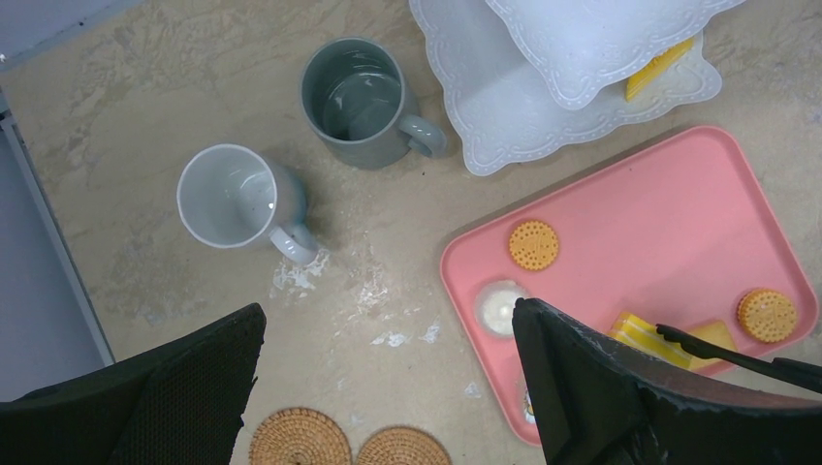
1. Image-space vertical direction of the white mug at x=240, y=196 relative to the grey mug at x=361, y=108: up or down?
down
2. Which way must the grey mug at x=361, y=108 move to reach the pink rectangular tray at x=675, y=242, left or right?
right
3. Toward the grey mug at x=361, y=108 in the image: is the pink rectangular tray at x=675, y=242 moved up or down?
up
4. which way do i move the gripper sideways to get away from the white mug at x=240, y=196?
right
